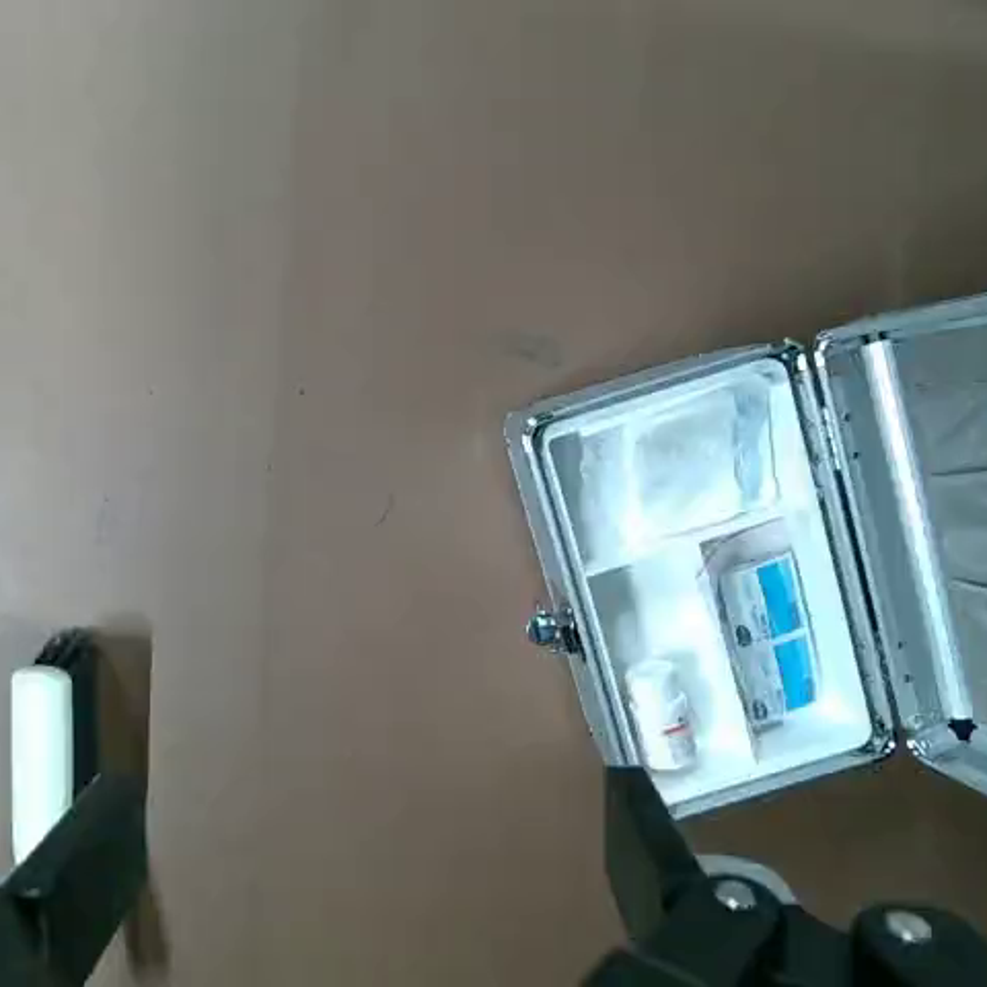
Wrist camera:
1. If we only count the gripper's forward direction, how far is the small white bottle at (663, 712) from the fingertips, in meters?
0.298 m.
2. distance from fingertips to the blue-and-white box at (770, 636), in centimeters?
About 38.8 cm from the blue-and-white box at (770, 636).
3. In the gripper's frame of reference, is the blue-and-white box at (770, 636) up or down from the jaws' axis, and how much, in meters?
The gripper should go 0.066 m down.
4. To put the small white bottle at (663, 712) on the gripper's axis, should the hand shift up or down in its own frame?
The gripper should go down.
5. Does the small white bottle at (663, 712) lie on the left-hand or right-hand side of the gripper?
For the small white bottle at (663, 712), it's right.
